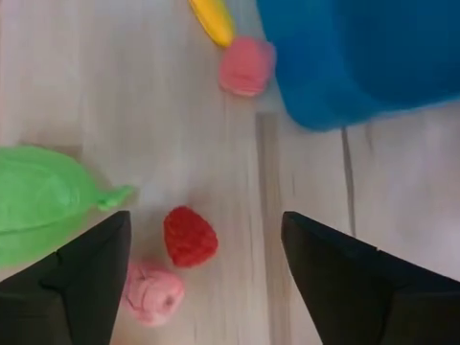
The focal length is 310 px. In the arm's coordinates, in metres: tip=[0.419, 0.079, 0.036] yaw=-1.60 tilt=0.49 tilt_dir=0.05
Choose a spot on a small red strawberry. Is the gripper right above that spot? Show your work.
Small red strawberry: pixel (189, 236)
Going straight down, the gripper lands at: (211, 221)
Offset right in the image ≈ -0.010 m
Offset up in the image ≈ -0.005 m
Image right, in the arm's axes = (cos(yaw), sin(yaw)) = (cos(-1.60), sin(-1.60)) = (-0.029, -1.000)
Image up, in the arm's axes = (-sin(yaw), cos(yaw)) = (1.000, -0.029)
Move = offset right × image right + offset up × image up = -0.010 × (-0.029, -1.000) + (-0.005) × (1.000, -0.029) = (-0.005, 0.010) m
Goal = tip + move = (0.419, 0.079) + (-0.005, 0.010) = (0.414, 0.089) m
Distance to move = √((-0.005)² + 0.010²) = 0.011 m
Lined up (within 0.02 m)? 0.011 < 0.02, so yes
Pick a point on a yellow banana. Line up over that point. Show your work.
Yellow banana: pixel (213, 20)
Going straight down, the gripper lands at: (211, 221)
Offset right in the image ≈ 0.001 m
Offset up in the image ≈ 0.099 m
Image right, in the arm's axes = (cos(yaw), sin(yaw)) = (cos(-1.60), sin(-1.60)) = (-0.029, -1.000)
Image up, in the arm's axes = (-sin(yaw), cos(yaw)) = (1.000, -0.029)
Move = offset right × image right + offset up × image up = 0.001 × (-0.029, -1.000) + 0.099 × (1.000, -0.029) = (0.099, -0.004) m
Goal = tip + move = (0.419, 0.079) + (0.099, -0.004) = (0.518, 0.075) m
Distance to move = √(0.099² + (-0.004)²) = 0.099 m
Lined up already (within 0.02 m)? 0.099 ≥ 0.02, so no
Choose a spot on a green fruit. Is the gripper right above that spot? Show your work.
Green fruit: pixel (6, 203)
Going straight down, the gripper lands at: (211, 221)
Offset right in the image ≈ -0.073 m
Offset up in the image ≈ 0.007 m
Image right, in the arm's axes = (cos(yaw), sin(yaw)) = (cos(-1.60), sin(-1.60)) = (-0.029, -1.000)
Image up, in the arm's axes = (-sin(yaw), cos(yaw)) = (1.000, -0.029)
Move = offset right × image right + offset up × image up = -0.073 × (-0.029, -1.000) + 0.007 × (1.000, -0.029) = (0.009, 0.073) m
Goal = tip + move = (0.419, 0.079) + (0.009, 0.073) = (0.428, 0.152) m
Distance to move = √(0.009² + 0.073²) = 0.074 m
Lined up (within 0.02 m)? 0.074 ≥ 0.02, so no
